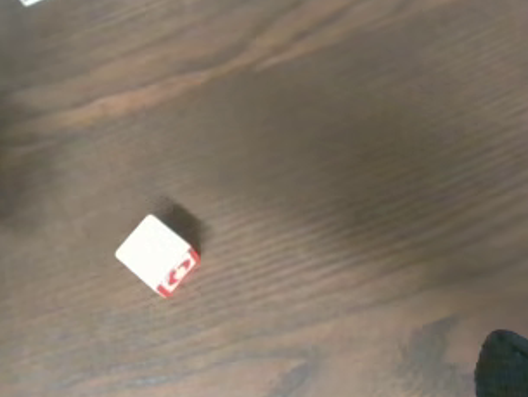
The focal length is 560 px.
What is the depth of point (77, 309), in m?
0.327
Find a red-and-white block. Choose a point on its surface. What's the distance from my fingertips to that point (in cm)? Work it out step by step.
Where the fingertips would meet: pixel (194, 379), depth ≈ 9.5 cm
Red-and-white block: pixel (156, 253), depth ≈ 30.0 cm
Ahead = object depth − fingertip depth = 30.0 − 9.5 = 20.5 cm
Right of the fingertips ≈ -2.1 cm
Down from the fingertips ≈ 0.8 cm
Total distance = √(ahead² + right² + down²) = √(20.5² + (-2.1)² + 0.8²) = 20.6 cm
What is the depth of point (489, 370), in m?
0.088
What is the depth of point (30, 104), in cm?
39.0
